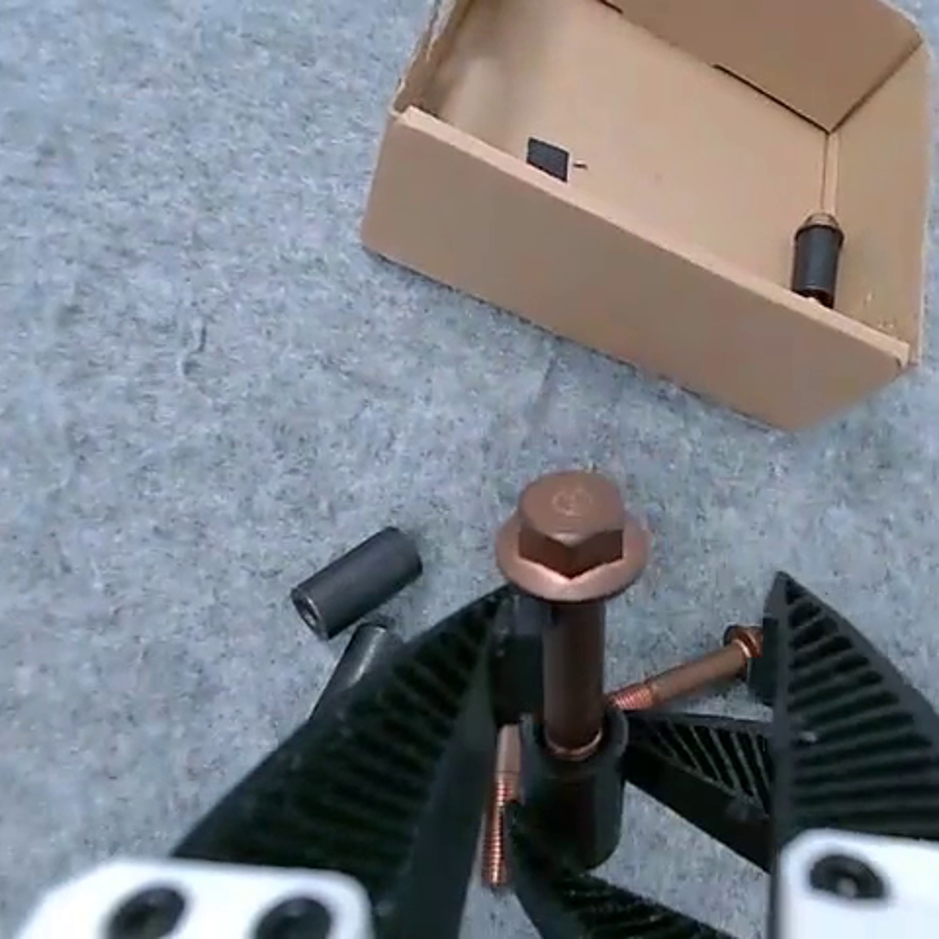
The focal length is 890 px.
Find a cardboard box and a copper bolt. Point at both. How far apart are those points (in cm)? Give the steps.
Cardboard box: pixel (713, 122), depth ≈ 39.6 cm
Copper bolt: pixel (726, 664), depth ≈ 29.2 cm
Gap across the image ≈ 21.7 cm
Depth gap = 39.6 − 29.2 = 10.4 cm
Total distance = √(gap across the image² + depth gap²) = √(21.7² + 10.4²) = 24.1 cm
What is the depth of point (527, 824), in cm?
15.3
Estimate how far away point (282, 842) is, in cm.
8.1
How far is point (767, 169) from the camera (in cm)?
39.6
